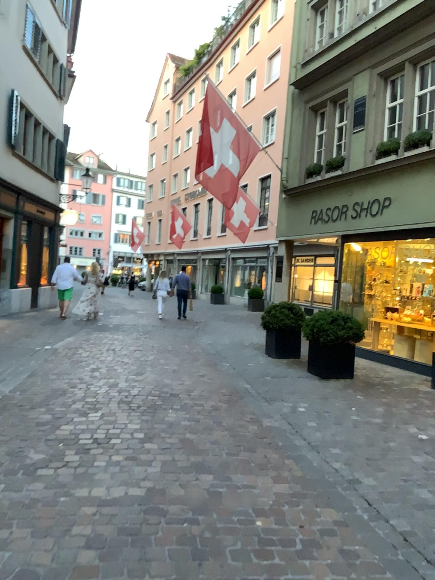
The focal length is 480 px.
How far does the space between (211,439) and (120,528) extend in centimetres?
152

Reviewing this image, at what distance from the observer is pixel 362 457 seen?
384 cm

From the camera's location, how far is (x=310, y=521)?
2.75 metres

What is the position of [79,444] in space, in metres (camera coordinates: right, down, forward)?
(-1.03, 1.20, 3.63)

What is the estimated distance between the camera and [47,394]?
495 centimetres

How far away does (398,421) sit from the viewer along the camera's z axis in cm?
478

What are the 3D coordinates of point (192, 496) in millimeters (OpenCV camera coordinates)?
(-144, 1271, 2896)

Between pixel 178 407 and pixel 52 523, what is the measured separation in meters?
2.32

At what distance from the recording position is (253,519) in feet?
8.89

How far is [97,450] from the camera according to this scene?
11.5ft

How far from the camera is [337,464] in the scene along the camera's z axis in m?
3.68

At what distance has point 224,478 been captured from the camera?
3.21 m

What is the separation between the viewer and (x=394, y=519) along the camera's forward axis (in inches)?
113

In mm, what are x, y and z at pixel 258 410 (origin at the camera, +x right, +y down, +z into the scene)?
(418, 1271, 4867)
